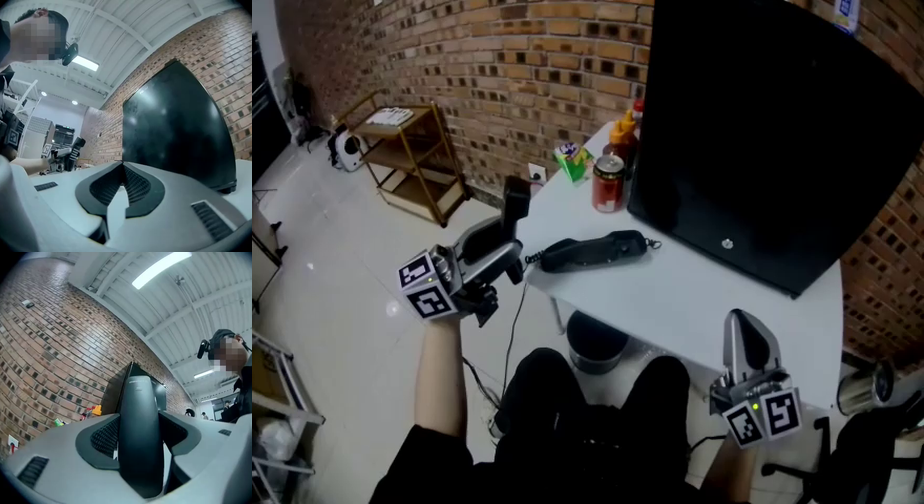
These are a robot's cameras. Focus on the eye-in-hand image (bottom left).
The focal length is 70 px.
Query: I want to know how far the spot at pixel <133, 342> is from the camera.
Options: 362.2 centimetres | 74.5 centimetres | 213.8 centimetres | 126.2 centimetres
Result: 126.2 centimetres
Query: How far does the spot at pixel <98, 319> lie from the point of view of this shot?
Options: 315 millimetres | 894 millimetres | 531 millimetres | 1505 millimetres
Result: 894 millimetres
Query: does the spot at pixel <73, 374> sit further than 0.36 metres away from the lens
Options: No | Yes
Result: Yes
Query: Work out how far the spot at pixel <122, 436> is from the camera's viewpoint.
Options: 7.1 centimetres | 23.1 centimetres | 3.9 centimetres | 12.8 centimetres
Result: 7.1 centimetres
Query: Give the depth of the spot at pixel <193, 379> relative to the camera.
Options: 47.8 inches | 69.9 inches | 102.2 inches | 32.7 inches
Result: 102.2 inches
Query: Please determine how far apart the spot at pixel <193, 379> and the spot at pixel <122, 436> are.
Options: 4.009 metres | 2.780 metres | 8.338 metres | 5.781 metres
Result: 4.009 metres
